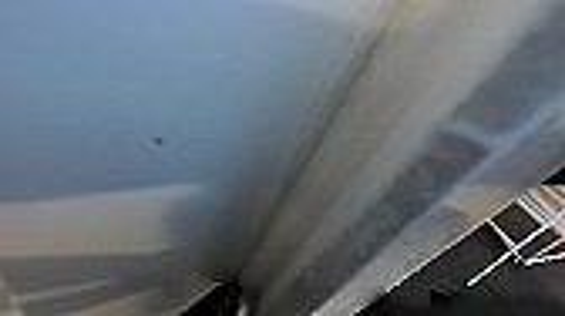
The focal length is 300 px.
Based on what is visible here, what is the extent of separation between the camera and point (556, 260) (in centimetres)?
185.6
